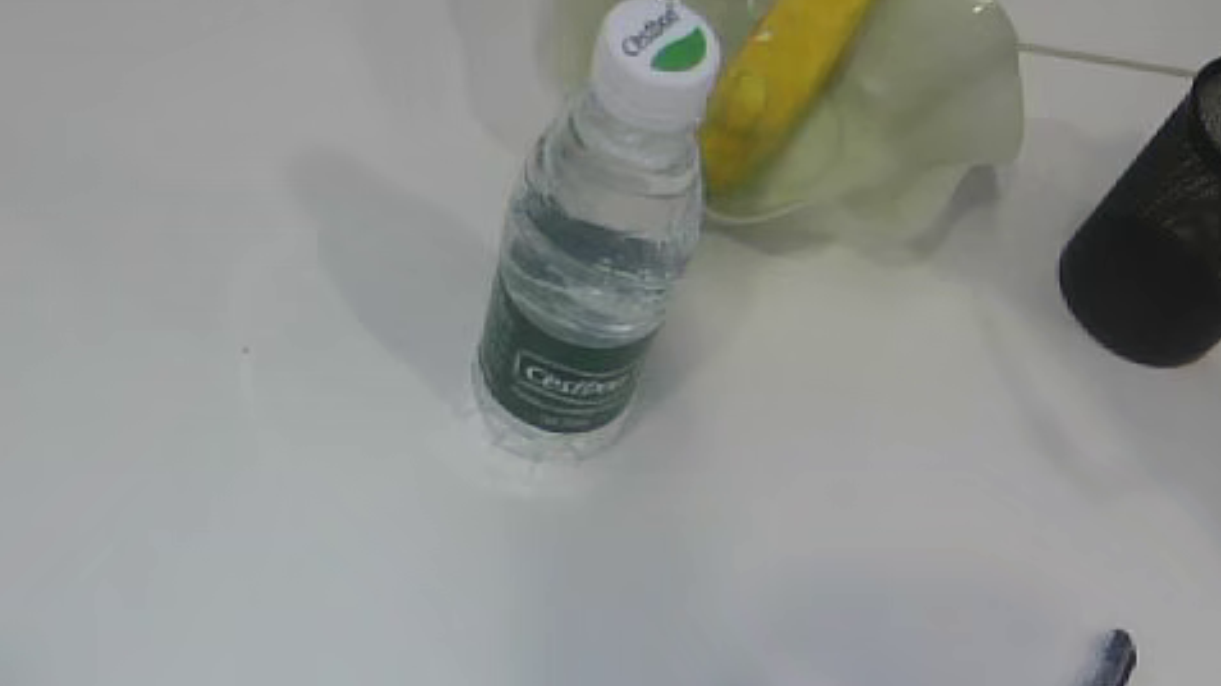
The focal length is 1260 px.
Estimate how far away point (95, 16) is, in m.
0.502
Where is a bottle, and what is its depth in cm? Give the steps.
Location: (602, 229)
Endpoints: (514, 192), (687, 262)
Size in the image = √((687 - 514)² + (262 - 192)²) = 187 px
True size ≈ 5.5 cm
Depth = focal length × true size / size in the image = 1260 × 5.5 / 187 = 37.1 cm
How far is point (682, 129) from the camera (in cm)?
33.4
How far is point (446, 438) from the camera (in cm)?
45.4
